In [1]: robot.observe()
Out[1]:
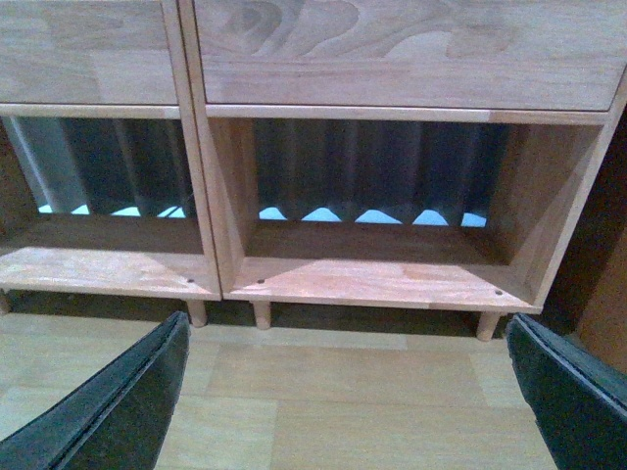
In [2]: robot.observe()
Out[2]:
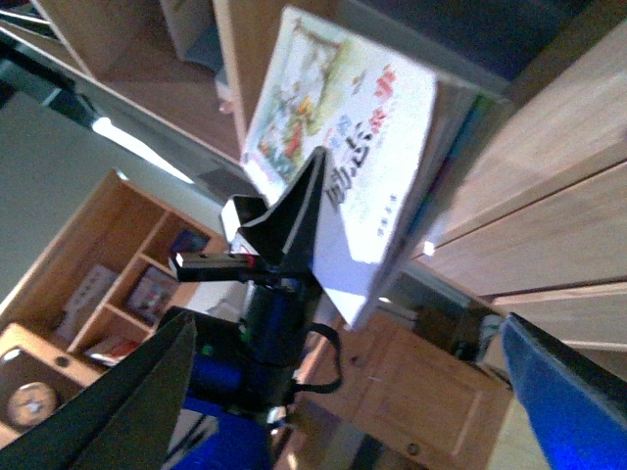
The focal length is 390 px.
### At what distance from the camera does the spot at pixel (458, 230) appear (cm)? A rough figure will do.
Estimated at 52 centimetres.

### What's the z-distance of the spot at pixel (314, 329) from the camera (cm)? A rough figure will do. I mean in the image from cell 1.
I'd say 85 centimetres.

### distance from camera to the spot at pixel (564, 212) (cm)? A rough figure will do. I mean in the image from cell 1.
It's 61 centimetres away.

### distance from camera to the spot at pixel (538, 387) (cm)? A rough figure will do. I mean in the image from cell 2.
Maybe 9 centimetres.

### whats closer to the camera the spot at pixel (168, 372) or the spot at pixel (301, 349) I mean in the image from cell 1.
The spot at pixel (168, 372).

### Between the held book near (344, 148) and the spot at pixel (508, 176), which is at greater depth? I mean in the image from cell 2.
That would be the spot at pixel (508, 176).

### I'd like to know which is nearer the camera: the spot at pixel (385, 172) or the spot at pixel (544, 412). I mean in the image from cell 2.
The nearer one is the spot at pixel (544, 412).

